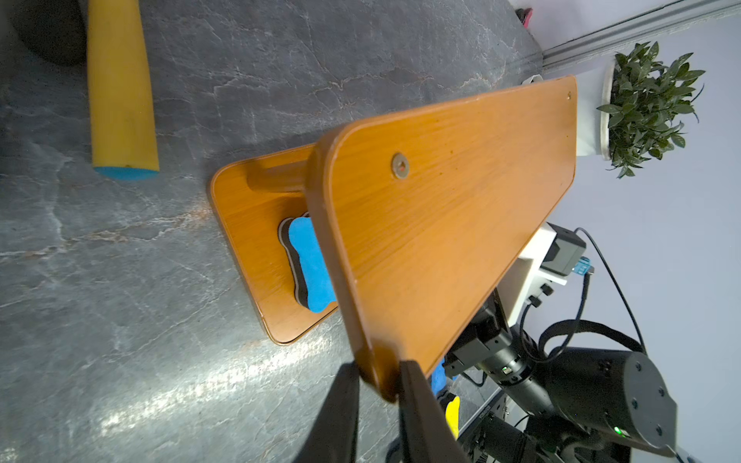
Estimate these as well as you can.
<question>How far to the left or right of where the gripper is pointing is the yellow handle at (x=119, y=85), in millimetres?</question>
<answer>left 122</answer>
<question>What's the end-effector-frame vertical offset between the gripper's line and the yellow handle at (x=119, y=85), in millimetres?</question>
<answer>up 89</answer>
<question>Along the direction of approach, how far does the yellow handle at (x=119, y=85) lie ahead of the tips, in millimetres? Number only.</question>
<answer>79</answer>
